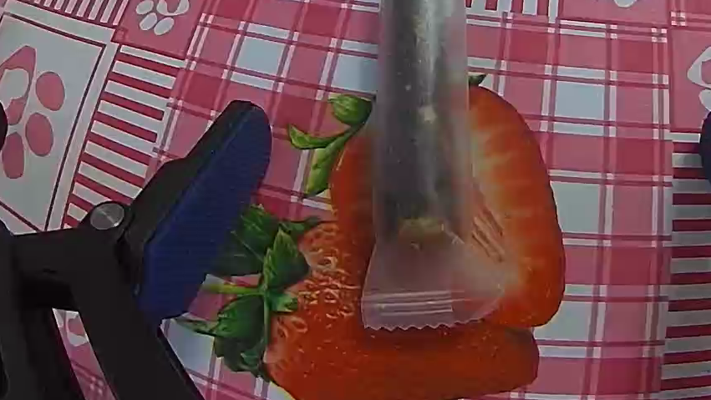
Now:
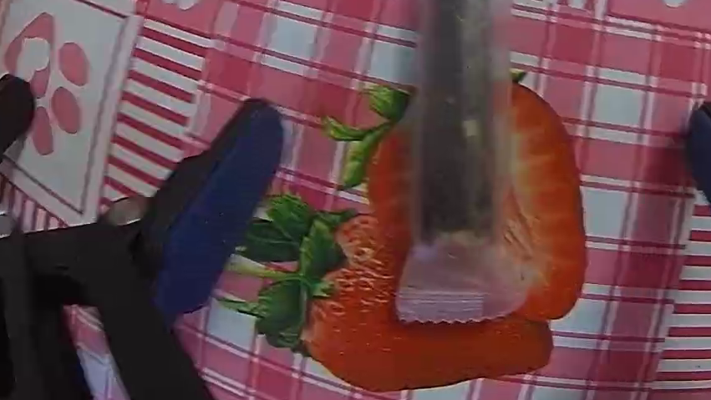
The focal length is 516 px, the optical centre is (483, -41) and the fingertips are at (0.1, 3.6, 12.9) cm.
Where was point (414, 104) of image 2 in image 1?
[375, 108]
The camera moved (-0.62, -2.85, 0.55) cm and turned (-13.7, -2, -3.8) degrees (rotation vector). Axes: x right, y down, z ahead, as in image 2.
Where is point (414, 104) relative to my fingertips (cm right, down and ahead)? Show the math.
In image 1: (375, 108)
Lens distortion: small
Without the rotation = (375, 108) rotated by (13.7, 2, 3.8) degrees = (392, -26)
Disparity in y = -26 - 104 = -130 px
Pixels from centre = -26 - (-41) = 15 px
Depth = (focal length × move down - pixels from centre × move ahead) / disparity = (516 × (-2.85) - 15 × 0.55) / (-130) = (-1470.6 - 8.25) / (-130) = -1478.85 / (-130) = 11.4 cm
Right of the camera = (x - centre x) × depth / focal length = (414 - 483) × 11.4 / 516 = -1.5 cm
Down from the camera = (y - centre y) × depth / focal length = (104 - (-41)) × 11.4 / 516 = 3.2 cm
From the fingertips = (right, down, depth) - fingertips = (-1.5, 3.2, 11.4) - (0.1, 3.6, 12.9) = (-1.6, -0.4, -1.5) cm
Would closing now pinch that exact spot? yes
